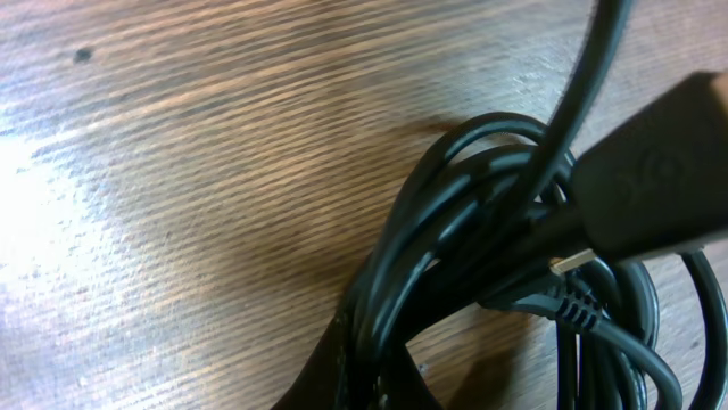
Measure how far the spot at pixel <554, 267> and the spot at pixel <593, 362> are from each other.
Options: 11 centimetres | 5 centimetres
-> 5 centimetres
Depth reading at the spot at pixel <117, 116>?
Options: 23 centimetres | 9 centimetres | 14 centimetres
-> 9 centimetres
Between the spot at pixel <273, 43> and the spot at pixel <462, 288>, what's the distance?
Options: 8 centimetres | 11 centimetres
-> 8 centimetres
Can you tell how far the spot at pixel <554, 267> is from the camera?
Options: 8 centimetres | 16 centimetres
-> 8 centimetres
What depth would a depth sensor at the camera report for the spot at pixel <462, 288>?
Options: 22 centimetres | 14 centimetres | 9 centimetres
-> 9 centimetres
